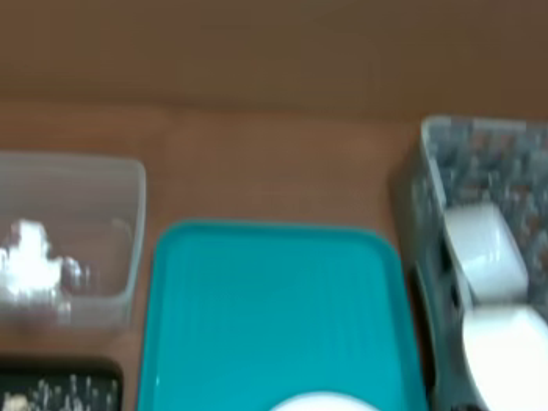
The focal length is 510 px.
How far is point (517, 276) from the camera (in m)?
0.512
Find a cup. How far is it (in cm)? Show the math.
Pixel: (484, 250)
Opposite edges: (458, 266), (513, 240)
Size in the image = √((513 − 458)² + (266 − 240)²) = 61 px
Physical size ≈ 5.9 cm
Distance from the camera = focal length × physical size ÷ size in the image = 510 × 5.9 ÷ 61 = 49.3 cm
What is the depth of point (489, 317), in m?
0.464
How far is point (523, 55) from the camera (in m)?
0.683
